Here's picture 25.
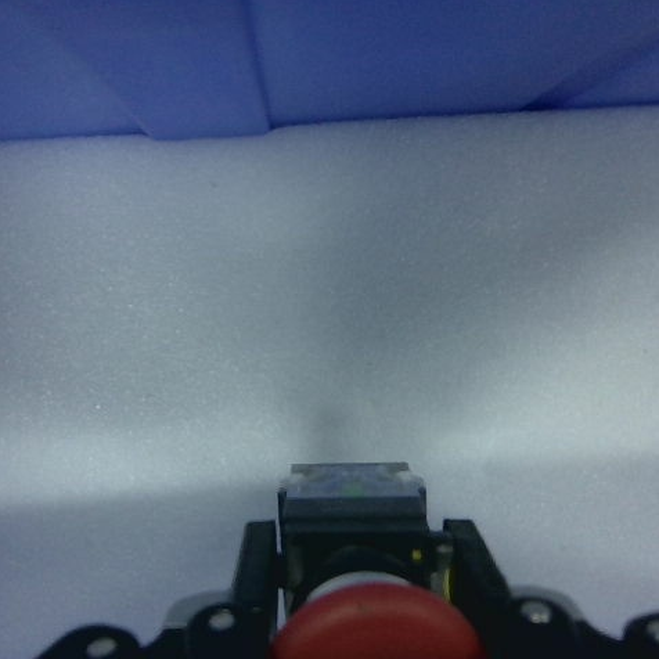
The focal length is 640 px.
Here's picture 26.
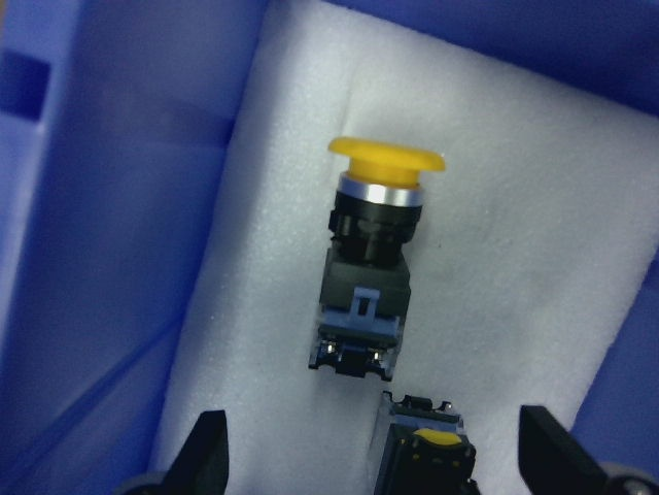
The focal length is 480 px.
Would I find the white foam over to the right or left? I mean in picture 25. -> left
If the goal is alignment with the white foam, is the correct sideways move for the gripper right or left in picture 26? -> right
